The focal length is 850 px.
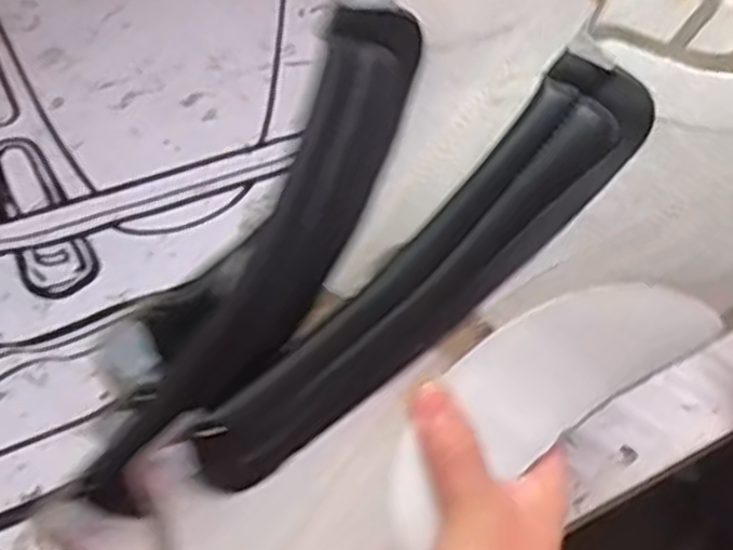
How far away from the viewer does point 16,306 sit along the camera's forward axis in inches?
30.32

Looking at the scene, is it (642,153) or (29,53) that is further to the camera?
(29,53)

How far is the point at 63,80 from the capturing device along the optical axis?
1059 mm

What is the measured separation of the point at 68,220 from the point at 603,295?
0.637 m

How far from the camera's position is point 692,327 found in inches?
13.92

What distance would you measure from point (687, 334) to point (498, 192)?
0.108 meters

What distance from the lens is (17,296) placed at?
0.775m

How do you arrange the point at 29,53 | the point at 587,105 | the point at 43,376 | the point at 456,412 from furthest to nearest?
1. the point at 29,53
2. the point at 43,376
3. the point at 456,412
4. the point at 587,105

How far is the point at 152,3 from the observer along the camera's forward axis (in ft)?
3.852

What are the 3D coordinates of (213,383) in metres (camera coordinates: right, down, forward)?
(-0.057, 0.041, 0.330)

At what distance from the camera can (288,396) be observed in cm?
34.1

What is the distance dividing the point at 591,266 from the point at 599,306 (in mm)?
20

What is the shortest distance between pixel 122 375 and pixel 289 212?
104mm

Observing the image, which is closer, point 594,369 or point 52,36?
point 594,369

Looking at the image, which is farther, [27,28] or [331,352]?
[27,28]

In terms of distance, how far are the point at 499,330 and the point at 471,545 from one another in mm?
90

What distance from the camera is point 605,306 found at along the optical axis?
0.348m

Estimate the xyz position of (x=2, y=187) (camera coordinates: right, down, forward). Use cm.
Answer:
(-35.8, -8.8, 88.4)

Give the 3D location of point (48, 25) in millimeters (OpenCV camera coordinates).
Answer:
(-413, -328, 1152)

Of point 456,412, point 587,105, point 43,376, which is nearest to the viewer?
point 587,105

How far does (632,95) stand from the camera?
31.2 cm

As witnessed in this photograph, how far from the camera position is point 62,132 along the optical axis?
95.3 centimetres

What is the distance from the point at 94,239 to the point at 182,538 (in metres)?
0.520
